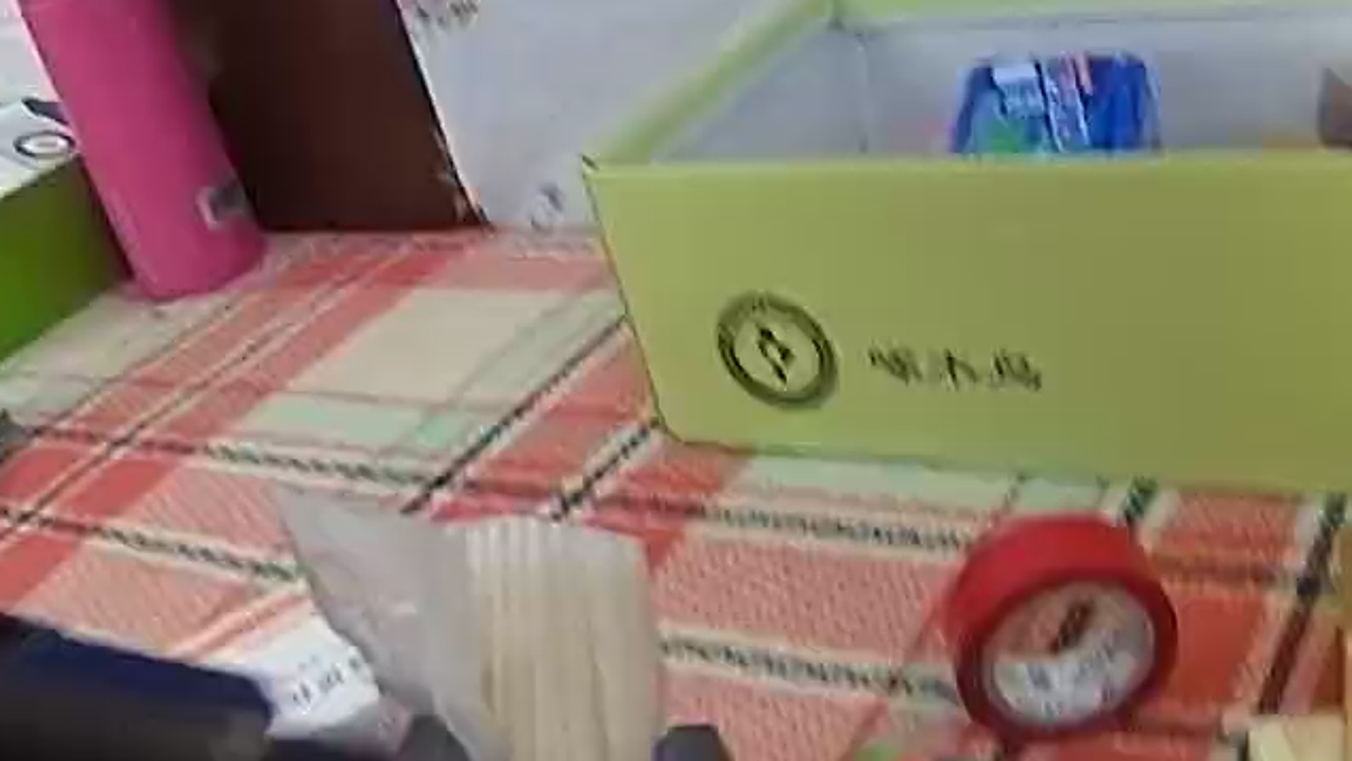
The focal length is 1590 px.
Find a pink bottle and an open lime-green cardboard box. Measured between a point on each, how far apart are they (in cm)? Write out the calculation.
Pink bottle: at (120, 83), depth ≈ 68.0 cm
Open lime-green cardboard box: at (1168, 317), depth ≈ 34.5 cm
Offset across the image ≈ 35.3 cm
Depth offset = 68.0 − 34.5 = 33.5 cm
Total distance = √(offset across the image² + depth offset²) = √(35.3² + 33.5²) = 48.7 cm
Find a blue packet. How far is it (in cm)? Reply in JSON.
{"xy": [1051, 105], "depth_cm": 44.6}
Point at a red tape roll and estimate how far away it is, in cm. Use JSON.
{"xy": [1061, 626], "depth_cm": 30.1}
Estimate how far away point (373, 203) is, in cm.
71.3
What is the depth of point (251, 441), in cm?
54.4
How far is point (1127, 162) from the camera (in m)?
0.33
